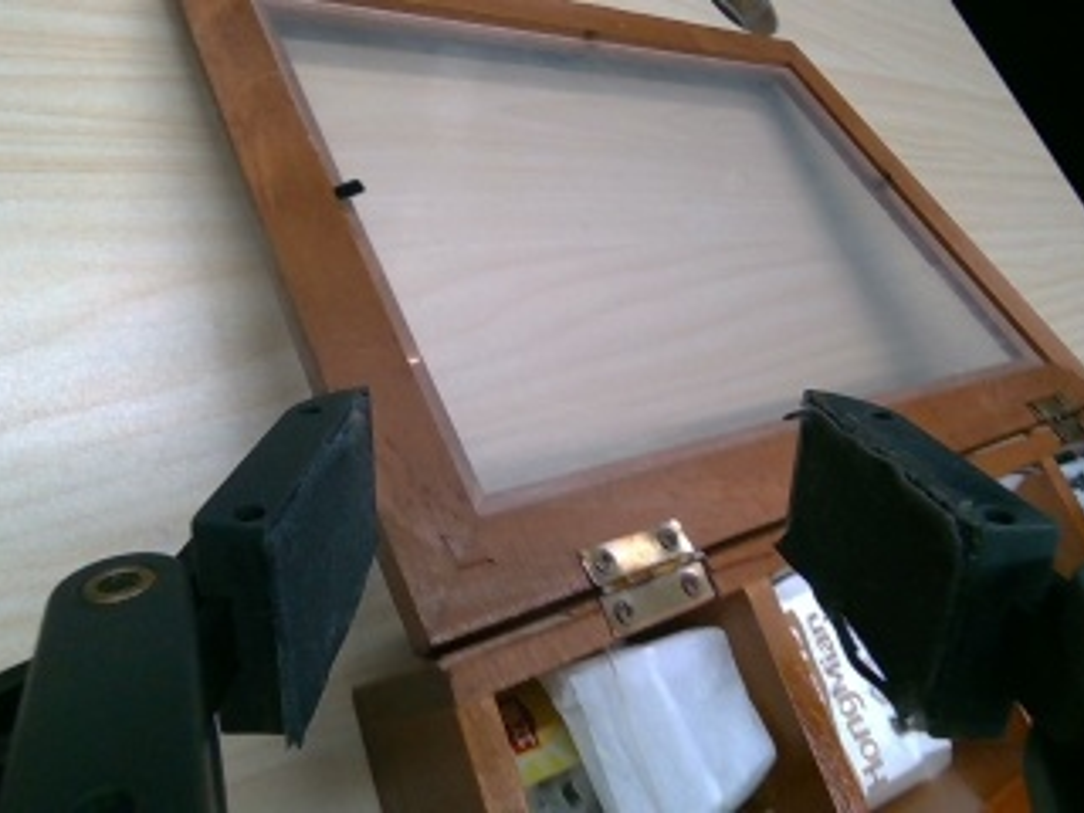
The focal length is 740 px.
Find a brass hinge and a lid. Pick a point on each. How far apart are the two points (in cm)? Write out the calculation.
Brass hinge: at (648, 567), depth ≈ 13.2 cm
Lid: at (611, 245), depth ≈ 23.8 cm
Offset in the image plane ≈ 8.1 cm
Depth offset = 23.8 - 13.2 = 10.6 cm
Total distance = √(offset in the image plane² + depth offset²) = √(8.1² + 10.6²) = 13.3 cm
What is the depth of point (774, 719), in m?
0.135
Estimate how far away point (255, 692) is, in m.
0.072
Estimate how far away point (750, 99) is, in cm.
31.8
